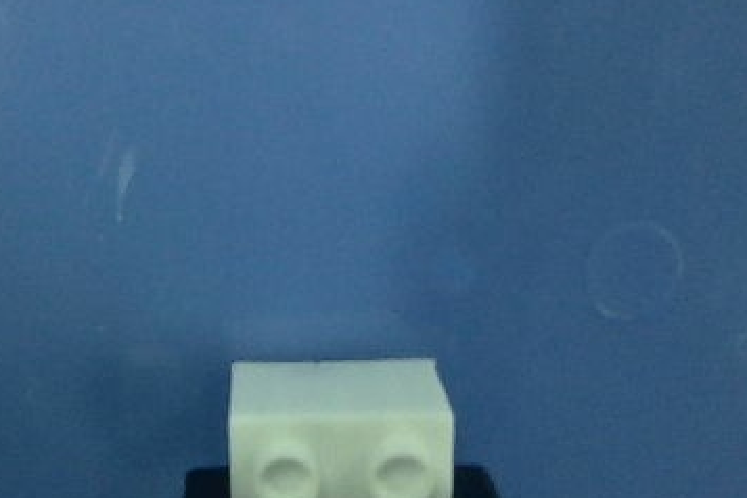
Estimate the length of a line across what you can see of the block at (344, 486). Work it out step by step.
Physical size: about 3.2 cm
Edges: (231, 486), (450, 486)
Apparent size = 450 - 231 = 219 px
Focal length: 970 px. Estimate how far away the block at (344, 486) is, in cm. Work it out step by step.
Distance from the camera = focal length * physical size / apparent size = 970 * 3.2 / 219 = 14.2 cm
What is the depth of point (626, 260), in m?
0.156
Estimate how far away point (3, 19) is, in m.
0.144
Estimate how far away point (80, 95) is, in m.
0.147
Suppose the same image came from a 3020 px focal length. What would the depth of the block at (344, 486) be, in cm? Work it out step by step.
Distance from the camera = focal length * physical size / apparent size = 3020 * 3.2 / 219 = 44.1 cm
